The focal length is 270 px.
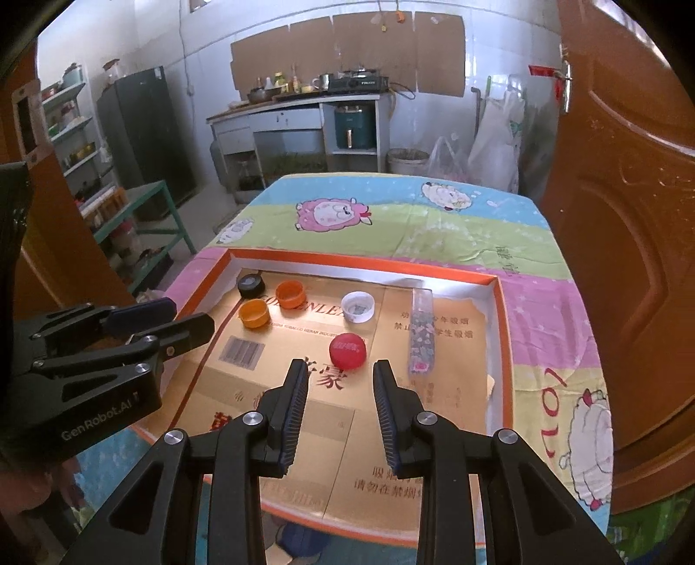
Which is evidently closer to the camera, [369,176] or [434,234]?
[434,234]

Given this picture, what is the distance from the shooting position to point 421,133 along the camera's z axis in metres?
1.555

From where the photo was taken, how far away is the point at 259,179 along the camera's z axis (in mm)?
1790

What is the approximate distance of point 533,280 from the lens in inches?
10.44

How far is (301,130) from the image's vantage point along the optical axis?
5.150ft

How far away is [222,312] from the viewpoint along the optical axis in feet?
0.885

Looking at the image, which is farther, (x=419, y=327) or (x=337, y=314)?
(x=337, y=314)

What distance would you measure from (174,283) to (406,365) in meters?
0.311

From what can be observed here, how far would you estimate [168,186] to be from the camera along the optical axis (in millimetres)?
2035

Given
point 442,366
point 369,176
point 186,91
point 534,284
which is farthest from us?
point 186,91

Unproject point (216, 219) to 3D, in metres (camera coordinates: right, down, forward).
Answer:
(-0.957, -0.592, 1.827)

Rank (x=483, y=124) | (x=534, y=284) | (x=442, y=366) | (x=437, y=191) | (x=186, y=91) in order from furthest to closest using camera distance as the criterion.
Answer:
1. (x=186, y=91)
2. (x=483, y=124)
3. (x=437, y=191)
4. (x=534, y=284)
5. (x=442, y=366)

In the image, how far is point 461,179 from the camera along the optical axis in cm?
107.3

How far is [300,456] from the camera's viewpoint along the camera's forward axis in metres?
0.167

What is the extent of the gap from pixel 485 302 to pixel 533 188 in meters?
1.303

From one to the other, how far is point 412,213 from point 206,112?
257.7 cm

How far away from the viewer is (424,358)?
190mm

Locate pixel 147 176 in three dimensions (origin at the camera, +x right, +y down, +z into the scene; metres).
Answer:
(-1.757, -1.090, 1.764)

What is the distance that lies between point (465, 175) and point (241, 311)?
1248 millimetres

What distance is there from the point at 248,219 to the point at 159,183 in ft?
4.054

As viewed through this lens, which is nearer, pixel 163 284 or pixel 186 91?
pixel 163 284

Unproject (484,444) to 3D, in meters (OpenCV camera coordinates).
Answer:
(0.043, 0.045, 0.065)

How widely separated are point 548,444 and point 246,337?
11.28 inches
